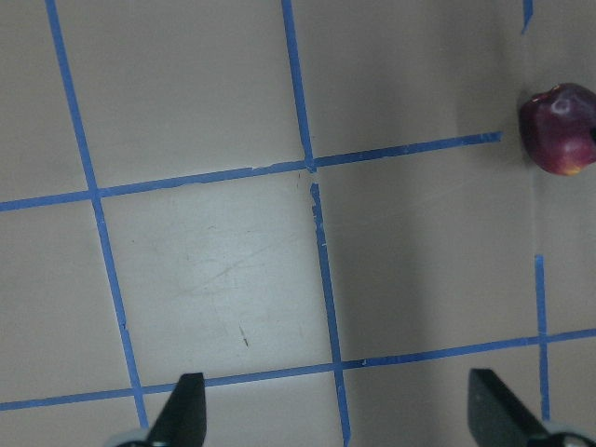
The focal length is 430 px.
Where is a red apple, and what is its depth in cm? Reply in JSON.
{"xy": [557, 120], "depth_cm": 39.8}
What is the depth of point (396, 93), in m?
0.451
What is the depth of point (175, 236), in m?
0.480
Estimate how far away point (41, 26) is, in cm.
44.0
